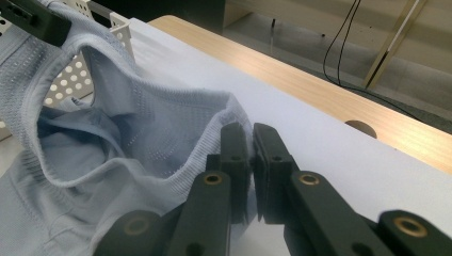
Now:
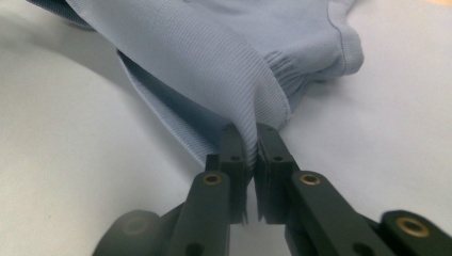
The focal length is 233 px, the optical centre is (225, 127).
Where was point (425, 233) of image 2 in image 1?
on the gripper
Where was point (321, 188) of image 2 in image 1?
on the gripper
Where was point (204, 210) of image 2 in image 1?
on the gripper
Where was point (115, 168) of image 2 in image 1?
out of view
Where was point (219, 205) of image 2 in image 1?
on the gripper
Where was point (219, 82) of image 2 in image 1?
out of view
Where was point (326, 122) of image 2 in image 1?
out of view
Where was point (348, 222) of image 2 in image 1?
on the gripper
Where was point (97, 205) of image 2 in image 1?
out of view
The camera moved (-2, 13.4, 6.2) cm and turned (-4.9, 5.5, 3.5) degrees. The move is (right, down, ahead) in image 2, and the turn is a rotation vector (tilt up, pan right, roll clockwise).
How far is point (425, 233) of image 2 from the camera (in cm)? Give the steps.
Same point in image 1: it moves with the camera, so can't triangulate
Depth by eye ≈ 5.2 cm
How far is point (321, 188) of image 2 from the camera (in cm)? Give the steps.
Same point in image 1: it moves with the camera, so can't triangulate
Depth by eye ≈ 6.5 cm
